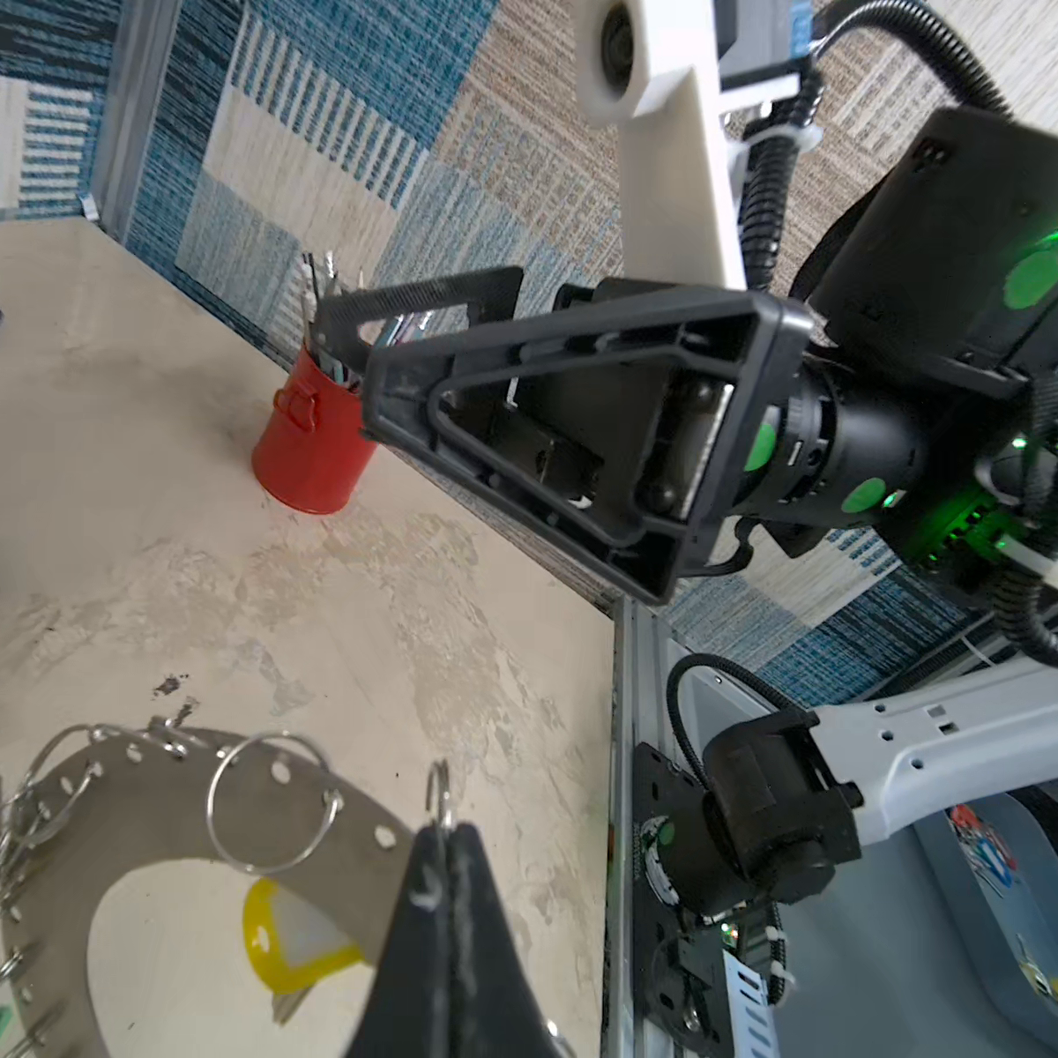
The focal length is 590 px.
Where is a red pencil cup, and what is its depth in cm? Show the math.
Pixel: (310, 453)
Endpoints: (272, 414), (367, 463)
Apparent size = √((367 − 272)² + (463 − 414)²) = 107 px
Real size ≈ 8.3 cm
Depth = focal length × real size ÷ apparent size = 590 × 8.3 ÷ 107 = 45.8 cm
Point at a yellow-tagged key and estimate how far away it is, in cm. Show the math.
Pixel: (316, 957)
Endpoints: (245, 899), (323, 977)
Apparent size = √((323 − 245)² + (977 − 899)²) = 110 px
Real size ≈ 5.1 cm
Depth = focal length × real size ÷ apparent size = 590 × 5.1 ÷ 110 = 27.4 cm
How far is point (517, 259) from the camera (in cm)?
58.9
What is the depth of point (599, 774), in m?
0.480
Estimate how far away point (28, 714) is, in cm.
29.4
